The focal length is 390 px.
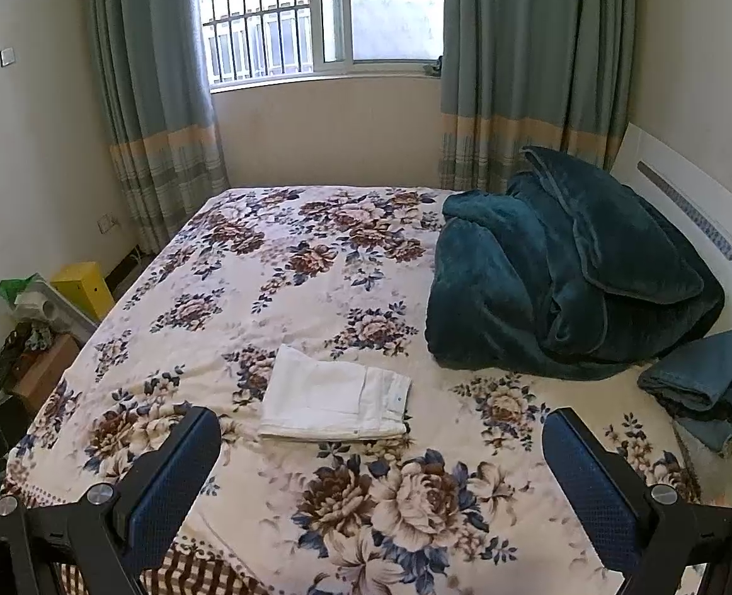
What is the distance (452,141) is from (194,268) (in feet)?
3.91

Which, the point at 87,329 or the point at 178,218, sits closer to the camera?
the point at 87,329

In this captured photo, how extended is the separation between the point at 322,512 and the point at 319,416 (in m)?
0.20

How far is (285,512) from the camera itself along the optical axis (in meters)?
0.62

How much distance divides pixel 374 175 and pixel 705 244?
1.49 meters

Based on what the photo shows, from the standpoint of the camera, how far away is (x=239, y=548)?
1.807 ft

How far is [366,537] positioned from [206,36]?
223.3cm

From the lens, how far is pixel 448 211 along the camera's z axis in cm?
128.1

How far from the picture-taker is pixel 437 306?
0.88 metres

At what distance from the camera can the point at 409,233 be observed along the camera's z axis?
4.326 ft

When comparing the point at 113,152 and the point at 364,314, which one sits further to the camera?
the point at 113,152

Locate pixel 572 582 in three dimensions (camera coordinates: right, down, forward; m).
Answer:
(0.347, 0.488, 0.451)

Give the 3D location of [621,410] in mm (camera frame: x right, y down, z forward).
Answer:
(598, 266, 734)

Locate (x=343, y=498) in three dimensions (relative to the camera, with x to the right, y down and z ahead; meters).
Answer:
(-0.045, 0.372, 0.644)

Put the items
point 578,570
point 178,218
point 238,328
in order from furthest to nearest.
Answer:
point 178,218 > point 238,328 > point 578,570

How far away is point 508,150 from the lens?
5.085 feet

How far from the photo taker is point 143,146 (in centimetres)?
175.5

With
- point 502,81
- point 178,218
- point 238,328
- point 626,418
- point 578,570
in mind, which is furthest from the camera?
point 178,218

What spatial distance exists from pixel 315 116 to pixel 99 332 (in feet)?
4.38

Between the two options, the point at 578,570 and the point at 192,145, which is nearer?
the point at 578,570

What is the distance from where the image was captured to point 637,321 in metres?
0.76

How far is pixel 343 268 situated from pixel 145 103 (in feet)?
4.89

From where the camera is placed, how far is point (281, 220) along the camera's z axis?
145.9 cm
